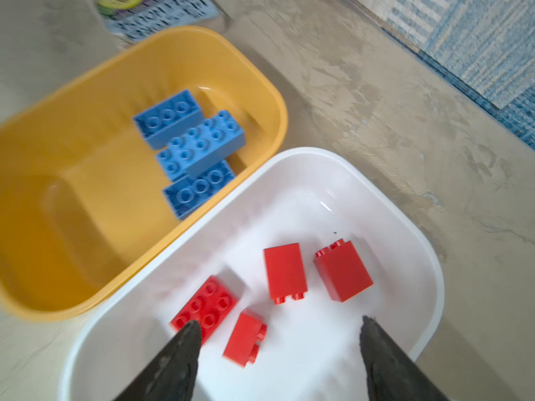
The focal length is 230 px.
- If the photo is revealed on screen with a downward wipe, which of the blue brick at pixel (216, 138) or the small red lego at pixel (338, 263) shows up first?
a: the blue brick
b: the small red lego
- a
- Seen from the wrist camera, should the robot steer its gripper right or left to retreat from the blue brick at pixel (216, 138)?
a: right
b: left
- a
- If something is placed just left of the small red lego at pixel (338, 263) in the picture, is it on the side of the small red lego at pixel (338, 263) that faces the blue brick at pixel (216, 138)?
a: yes
b: no
- a
- Tap the blue lego at pixel (164, 122) on its side nearest the small red lego at pixel (338, 263). Does it scoot left or right as the camera sees it?
a: left
b: right
- a
- Rejecting the object shown lower in the frame, which of the blue brick at pixel (216, 138) or the small red lego at pixel (338, 263) would be chosen?
a: the small red lego
b: the blue brick
- b
